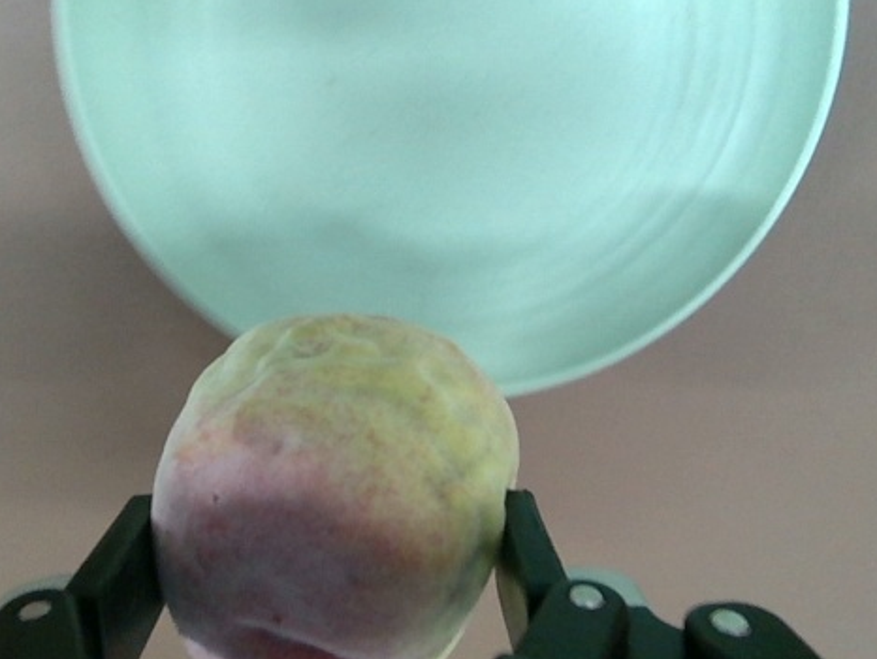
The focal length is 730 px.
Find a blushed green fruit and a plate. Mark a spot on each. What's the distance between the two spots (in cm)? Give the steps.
Blushed green fruit: pixel (339, 467), depth ≈ 12.4 cm
Plate: pixel (477, 72), depth ≈ 22.5 cm
Gap across the image ≈ 10.0 cm
Depth gap = 22.5 − 12.4 = 10.1 cm
Straight-line distance = √(gap across the image² + depth gap²) = √(10.0² + 10.1²) = 14.2 cm
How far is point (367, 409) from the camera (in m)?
0.130
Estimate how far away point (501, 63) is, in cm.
22.3
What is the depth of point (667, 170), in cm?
22.3
